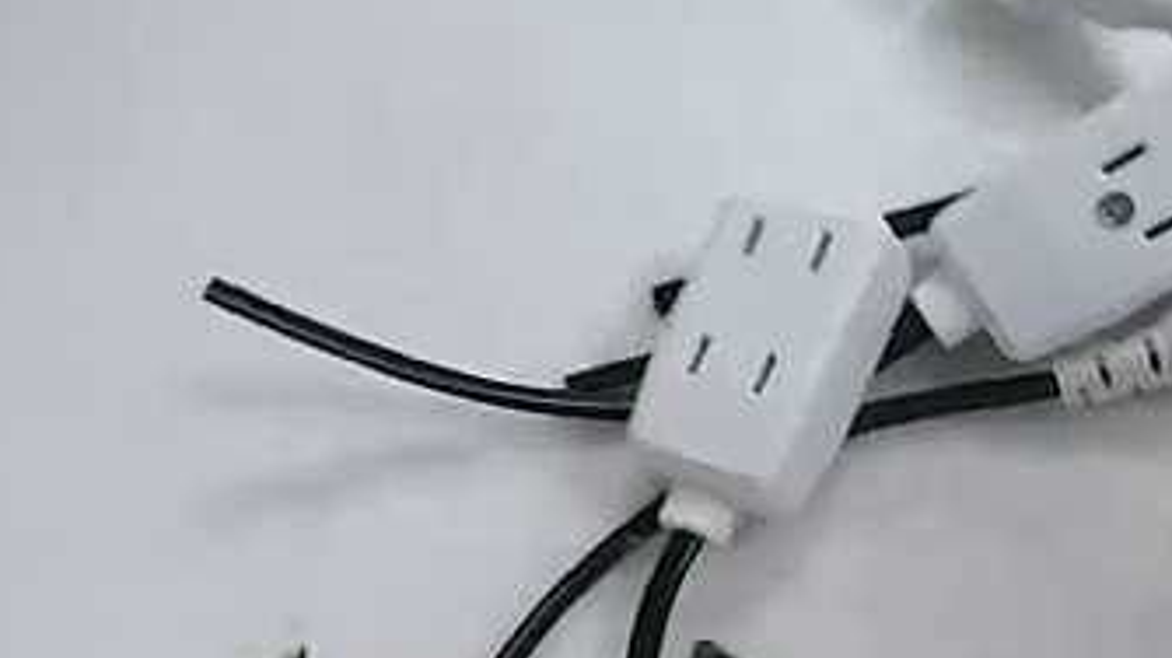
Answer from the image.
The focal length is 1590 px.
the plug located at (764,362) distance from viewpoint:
0.226 m
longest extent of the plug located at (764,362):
0.050 m
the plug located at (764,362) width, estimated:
0.029 m
